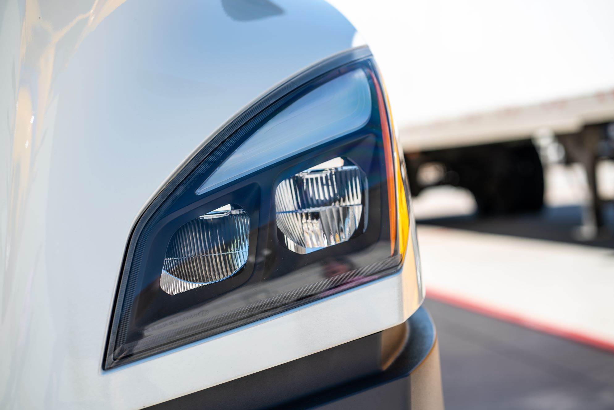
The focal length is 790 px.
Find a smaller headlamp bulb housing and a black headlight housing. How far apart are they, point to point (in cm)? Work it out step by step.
Smaller headlamp bulb housing: pixel (320, 206), depth ≈ 120.2 cm
Black headlight housing: pixel (265, 243), depth ≈ 118.9 cm
Offset across the image ≈ 10.1 cm
Depth offset = 120.2 - 118.9 = 1.3 cm
Distance = sqrt(offset across the image^2 + depth offset^2) = sqrt(10.1^2 + 1.3^2) = 10.2 cm
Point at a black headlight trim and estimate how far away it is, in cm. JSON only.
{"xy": [204, 165], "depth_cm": 116.1}
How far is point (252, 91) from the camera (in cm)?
117.4
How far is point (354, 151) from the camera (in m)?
1.21
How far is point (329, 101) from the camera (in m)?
1.20
